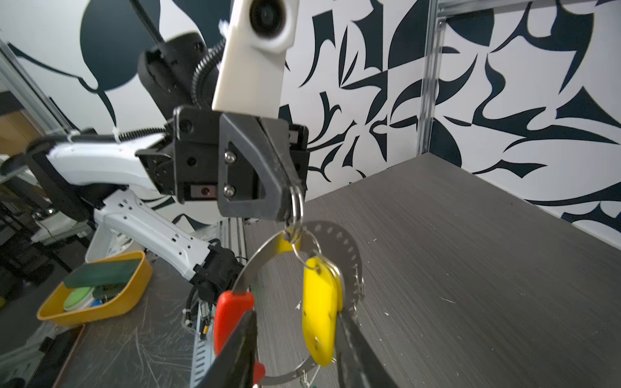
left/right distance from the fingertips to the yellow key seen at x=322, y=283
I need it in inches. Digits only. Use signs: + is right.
+0.5
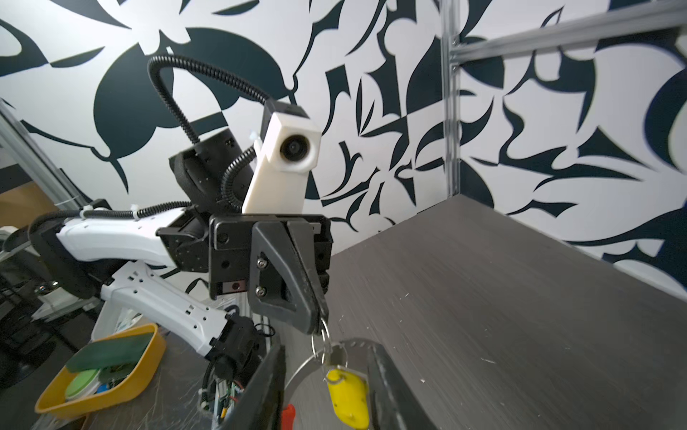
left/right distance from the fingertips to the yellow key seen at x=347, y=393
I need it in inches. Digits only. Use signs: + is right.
+0.4
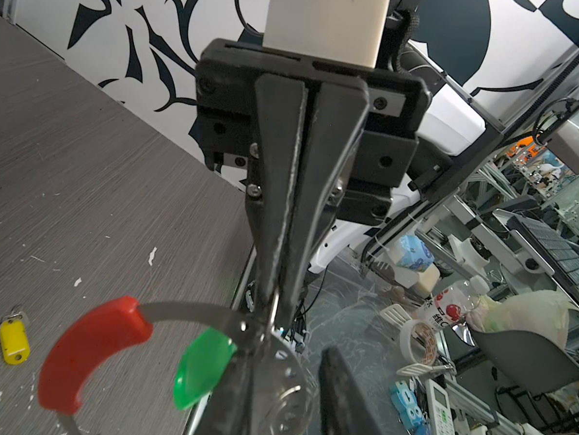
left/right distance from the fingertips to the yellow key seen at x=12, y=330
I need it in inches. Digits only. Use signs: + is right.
-11.7
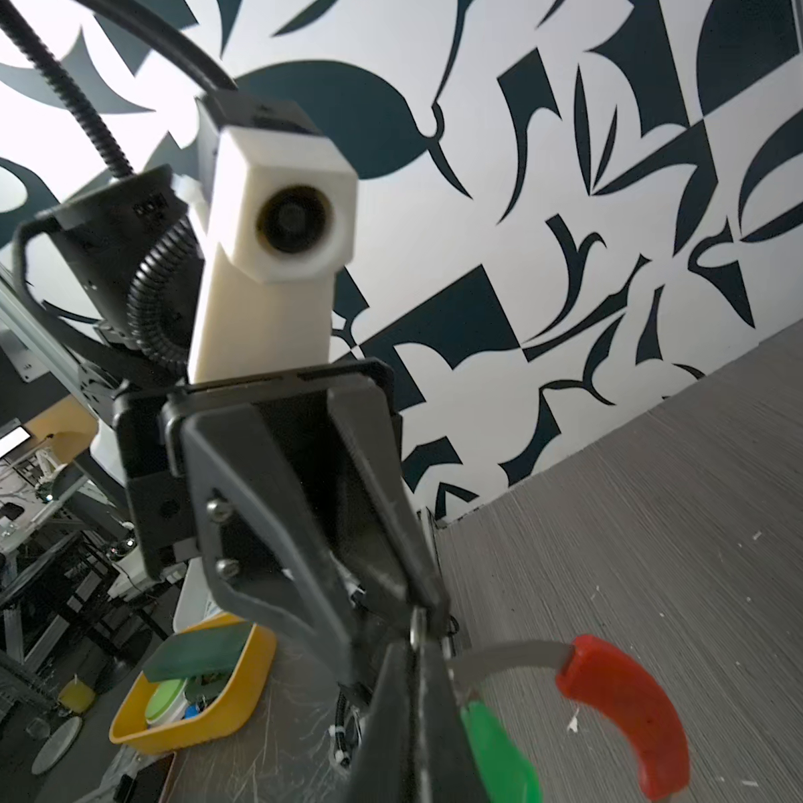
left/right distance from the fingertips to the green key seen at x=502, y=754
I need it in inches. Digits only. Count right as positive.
+1.1
